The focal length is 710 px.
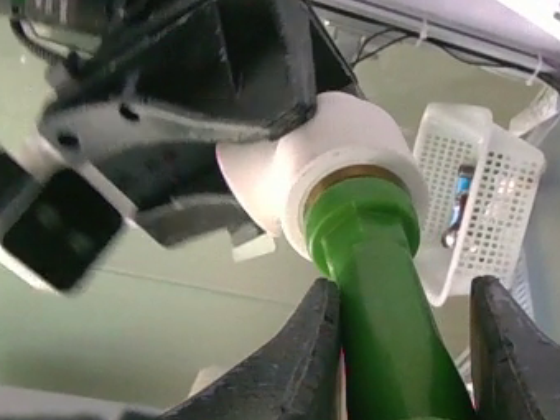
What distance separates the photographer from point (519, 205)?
91.5cm

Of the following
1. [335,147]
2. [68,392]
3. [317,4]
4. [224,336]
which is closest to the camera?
[335,147]

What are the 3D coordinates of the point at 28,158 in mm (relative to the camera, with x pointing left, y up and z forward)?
(96, 20, 300)

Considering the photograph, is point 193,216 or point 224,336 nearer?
point 193,216

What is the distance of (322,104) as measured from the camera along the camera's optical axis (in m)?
0.200

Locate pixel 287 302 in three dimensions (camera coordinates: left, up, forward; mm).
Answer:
(-26, -227, 1782)

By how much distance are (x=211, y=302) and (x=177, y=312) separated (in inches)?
3.86

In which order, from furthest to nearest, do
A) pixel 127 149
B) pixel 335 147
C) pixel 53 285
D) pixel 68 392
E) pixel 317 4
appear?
pixel 68 392, pixel 317 4, pixel 53 285, pixel 127 149, pixel 335 147

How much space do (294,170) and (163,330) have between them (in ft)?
5.781

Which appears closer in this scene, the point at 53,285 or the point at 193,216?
the point at 193,216

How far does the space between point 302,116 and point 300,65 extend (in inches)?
0.81

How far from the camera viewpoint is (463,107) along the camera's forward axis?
0.974m

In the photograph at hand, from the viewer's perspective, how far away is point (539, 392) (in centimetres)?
7.8

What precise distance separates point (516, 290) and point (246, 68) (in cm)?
78.7

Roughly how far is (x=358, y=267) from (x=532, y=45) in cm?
84.3

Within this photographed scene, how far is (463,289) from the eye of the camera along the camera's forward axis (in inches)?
36.11

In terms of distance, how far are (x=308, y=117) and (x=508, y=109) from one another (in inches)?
34.42

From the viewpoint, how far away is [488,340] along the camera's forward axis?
10.0 cm

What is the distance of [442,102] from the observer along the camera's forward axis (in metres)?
1.002

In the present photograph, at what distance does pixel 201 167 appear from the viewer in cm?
27.7

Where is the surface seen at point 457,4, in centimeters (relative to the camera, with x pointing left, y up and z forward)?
(-22.1, 25.8, 85.7)

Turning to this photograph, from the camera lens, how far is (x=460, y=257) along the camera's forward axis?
91.4 centimetres

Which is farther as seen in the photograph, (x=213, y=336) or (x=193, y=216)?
(x=213, y=336)
